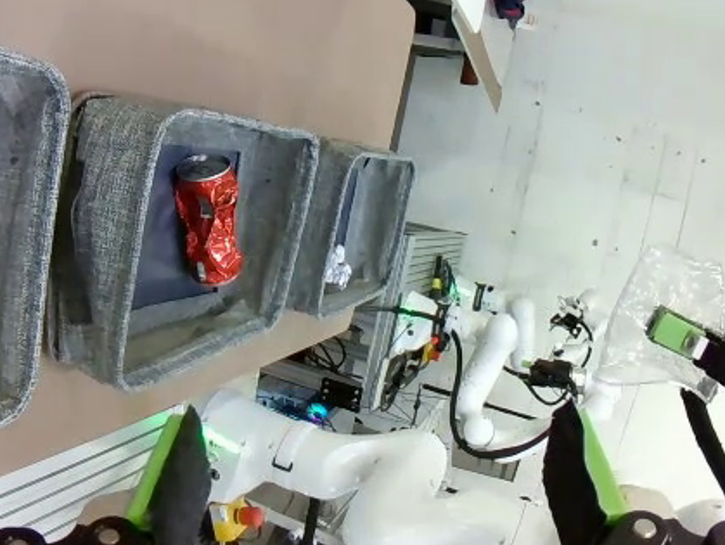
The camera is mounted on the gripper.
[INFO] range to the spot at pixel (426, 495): 88.5 centimeters
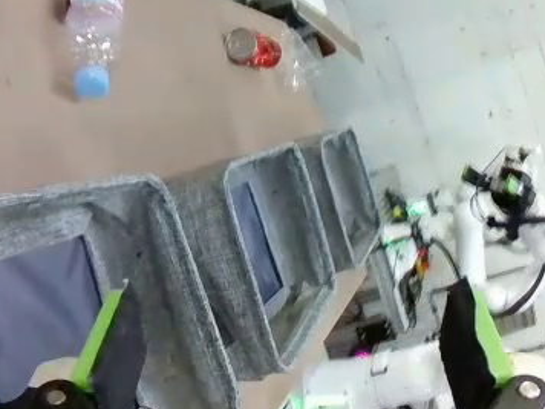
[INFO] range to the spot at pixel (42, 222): 39.3 centimeters
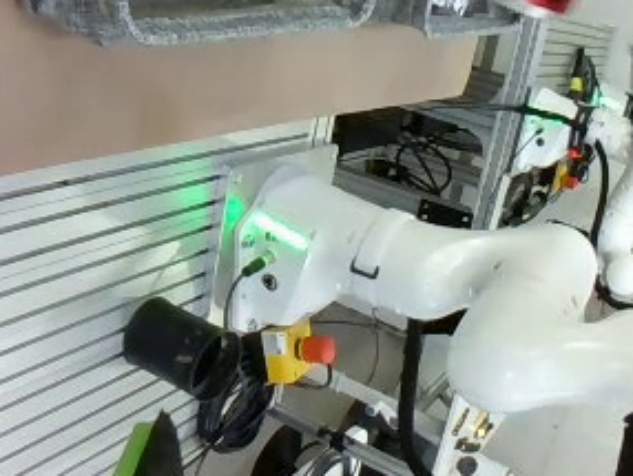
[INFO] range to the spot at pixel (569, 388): 77.1 centimeters
